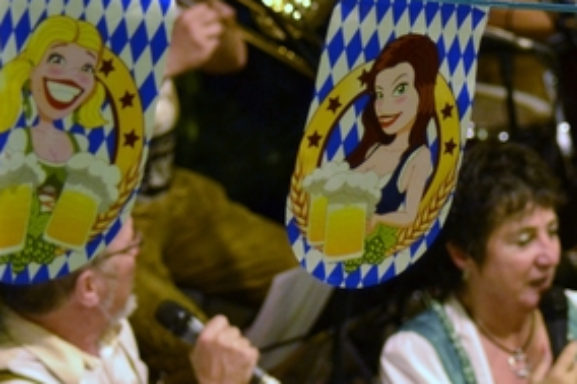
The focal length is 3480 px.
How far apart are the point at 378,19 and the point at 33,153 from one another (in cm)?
52

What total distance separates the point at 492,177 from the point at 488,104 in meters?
2.79

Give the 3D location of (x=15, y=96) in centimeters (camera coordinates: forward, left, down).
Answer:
(455, 36, -13)

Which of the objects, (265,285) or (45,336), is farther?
(265,285)

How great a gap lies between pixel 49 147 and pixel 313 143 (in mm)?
406

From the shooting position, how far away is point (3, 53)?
4481 mm

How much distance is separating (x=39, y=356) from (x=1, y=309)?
272mm

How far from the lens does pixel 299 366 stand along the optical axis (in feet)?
29.5

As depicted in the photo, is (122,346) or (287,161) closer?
(122,346)

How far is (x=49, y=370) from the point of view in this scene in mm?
5375

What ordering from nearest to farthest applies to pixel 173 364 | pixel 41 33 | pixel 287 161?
pixel 41 33, pixel 173 364, pixel 287 161

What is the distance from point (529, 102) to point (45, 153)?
4.26 meters

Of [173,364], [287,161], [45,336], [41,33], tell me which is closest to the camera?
[41,33]

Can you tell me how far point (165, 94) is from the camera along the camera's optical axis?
23.6ft

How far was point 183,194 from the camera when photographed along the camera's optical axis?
25.5 ft

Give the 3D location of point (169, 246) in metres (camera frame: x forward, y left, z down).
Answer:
(7.83, 0.27, 0.12)

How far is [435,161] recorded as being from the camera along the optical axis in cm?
501

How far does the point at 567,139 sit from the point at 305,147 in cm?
281

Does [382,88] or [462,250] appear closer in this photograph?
[382,88]

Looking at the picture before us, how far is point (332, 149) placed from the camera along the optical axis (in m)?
4.87

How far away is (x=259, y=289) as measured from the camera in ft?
26.4

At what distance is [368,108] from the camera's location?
4.87m

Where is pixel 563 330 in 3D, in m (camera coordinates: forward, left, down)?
(6.09, -0.48, 0.24)
